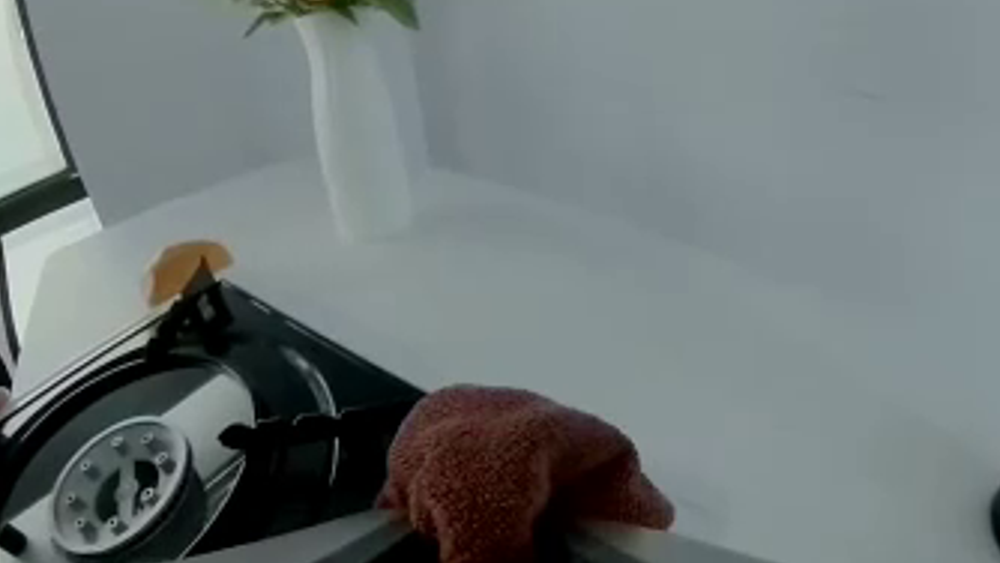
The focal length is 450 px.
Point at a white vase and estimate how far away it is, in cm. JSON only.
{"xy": [360, 151], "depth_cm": 44.6}
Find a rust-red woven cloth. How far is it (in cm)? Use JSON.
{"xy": [489, 465], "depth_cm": 9.8}
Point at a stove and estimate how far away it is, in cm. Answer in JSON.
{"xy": [136, 429], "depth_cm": 16.6}
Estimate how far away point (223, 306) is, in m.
0.24
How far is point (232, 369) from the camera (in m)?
0.19
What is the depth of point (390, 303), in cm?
37.6
